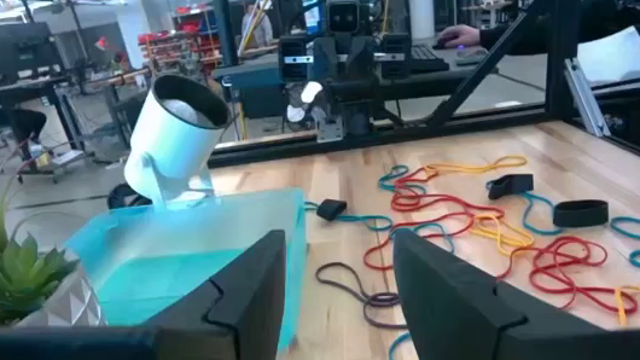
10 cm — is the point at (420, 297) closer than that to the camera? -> yes
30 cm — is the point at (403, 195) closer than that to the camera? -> no
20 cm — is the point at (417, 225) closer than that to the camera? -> no
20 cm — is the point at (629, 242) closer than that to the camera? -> no
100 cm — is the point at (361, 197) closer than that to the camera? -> yes
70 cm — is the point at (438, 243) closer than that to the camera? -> yes
